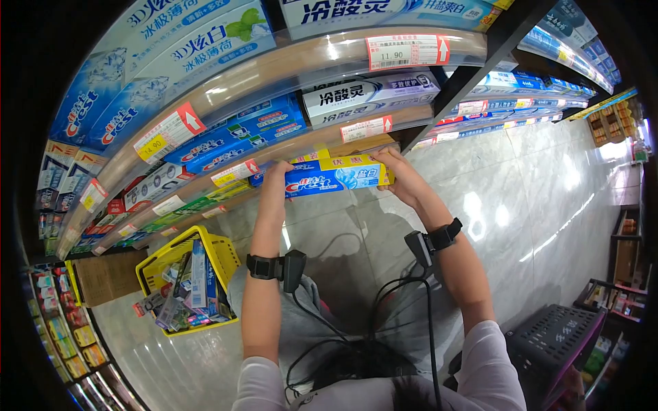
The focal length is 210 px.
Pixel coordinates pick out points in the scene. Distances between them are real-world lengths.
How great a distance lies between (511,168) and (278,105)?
0.946 meters

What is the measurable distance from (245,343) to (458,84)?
542 millimetres

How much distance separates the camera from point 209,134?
0.781ft

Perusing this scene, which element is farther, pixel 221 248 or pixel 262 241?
pixel 221 248

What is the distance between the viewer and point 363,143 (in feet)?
1.872

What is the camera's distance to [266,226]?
1.023ft

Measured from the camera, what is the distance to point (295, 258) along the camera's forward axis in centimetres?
32.2

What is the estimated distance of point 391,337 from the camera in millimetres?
392

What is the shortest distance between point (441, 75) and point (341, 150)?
0.346m

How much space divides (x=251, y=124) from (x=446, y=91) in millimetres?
316

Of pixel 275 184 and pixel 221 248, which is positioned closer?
pixel 275 184

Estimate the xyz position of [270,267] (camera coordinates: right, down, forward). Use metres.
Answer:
(-0.102, 0.090, 0.311)

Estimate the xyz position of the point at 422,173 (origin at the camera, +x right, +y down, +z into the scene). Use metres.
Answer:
(0.298, -0.127, 0.682)

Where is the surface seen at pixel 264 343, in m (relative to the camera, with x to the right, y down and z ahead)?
(-0.116, 0.215, 0.278)

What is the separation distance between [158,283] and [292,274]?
66.9cm

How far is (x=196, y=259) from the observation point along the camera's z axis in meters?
0.505

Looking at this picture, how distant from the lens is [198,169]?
0.304 metres

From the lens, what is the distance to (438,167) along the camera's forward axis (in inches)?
26.86

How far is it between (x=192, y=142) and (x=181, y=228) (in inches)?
21.01

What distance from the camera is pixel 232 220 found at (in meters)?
0.681
